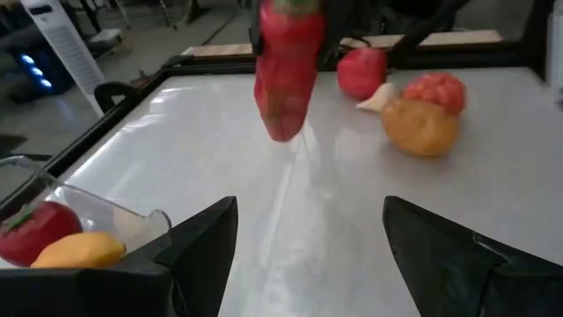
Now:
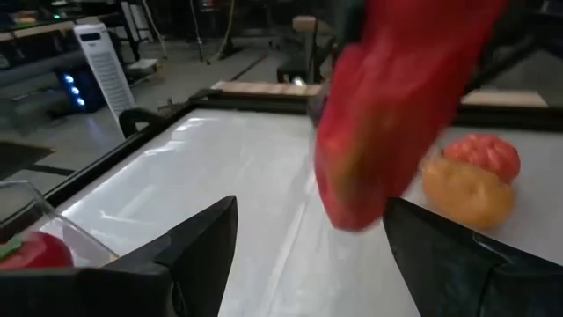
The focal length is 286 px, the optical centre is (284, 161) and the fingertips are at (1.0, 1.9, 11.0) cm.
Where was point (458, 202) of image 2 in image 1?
[412, 136]
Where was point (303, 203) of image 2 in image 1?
[290, 165]
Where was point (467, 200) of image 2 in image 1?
[418, 133]
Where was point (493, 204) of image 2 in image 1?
[440, 135]
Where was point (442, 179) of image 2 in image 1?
[397, 116]
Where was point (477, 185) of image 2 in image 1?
[426, 119]
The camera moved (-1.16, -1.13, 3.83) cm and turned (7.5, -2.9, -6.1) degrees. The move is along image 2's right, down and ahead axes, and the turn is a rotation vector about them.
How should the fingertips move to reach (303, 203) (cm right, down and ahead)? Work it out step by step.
Match in image 1: (290, 165)
Lens distortion: small
Corrected for the turn = (290, 165) rotated by (-7.5, 2.9, 6.1) degrees = (302, 204)
Parallax in x = 302 − 303 = -1 px, too small to triangulate
Depth by eye ≈ 37.1 cm
Right of the camera ≈ 2.6 cm
Down from the camera ≈ 5.6 cm
From the fingertips = (right, down, depth) − fingertips = (2.6, 5.6, 37.1) − (1.0, 1.9, 11.0) = (1.6, 3.7, 26.1) cm
Would the fingertips close on that exact spot? no
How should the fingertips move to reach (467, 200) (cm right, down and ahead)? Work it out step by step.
Match in image 1: (418, 133)
Lens distortion: small
Corrected for the turn = (418, 133) rotated by (-7.5, 2.9, 6.1) degrees = (436, 186)
Parallax in x = 436 − 467 = -31 px
Pixels from centre = 436 − 284 = 152 px
Depth = (focal length × move right − pixels from centre × move ahead) ÷ parallax = (286 × (-1.16) − 152 × 3.83) ÷ (-31) = (-331.76 − 582.16) ÷ (-31) = -913.92 ÷ (-31) = 29.5 cm
Right of the camera ≈ 19.1 cm
Down from the camera ≈ 4.1 cm
From the fingertips = (right, down, depth) − fingertips = (19.1, 4.1, 29.5) − (1.0, 1.9, 11.0) = (18.1, 2.2, 18.5) cm
Would the fingertips close on that exact spot? no
